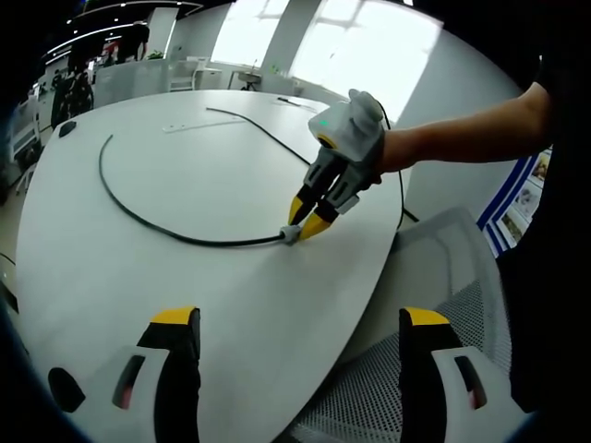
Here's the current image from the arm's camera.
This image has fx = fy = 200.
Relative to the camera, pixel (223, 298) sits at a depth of 18.8 centimeters.
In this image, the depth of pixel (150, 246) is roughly 18.7 centimeters.
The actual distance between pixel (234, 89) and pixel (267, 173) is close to 348.2 centimeters.
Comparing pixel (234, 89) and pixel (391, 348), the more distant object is pixel (234, 89).
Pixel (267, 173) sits 39.0 centimeters from the camera.
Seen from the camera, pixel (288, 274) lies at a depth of 24.1 centimeters.
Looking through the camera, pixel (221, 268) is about 21.2 centimeters away.
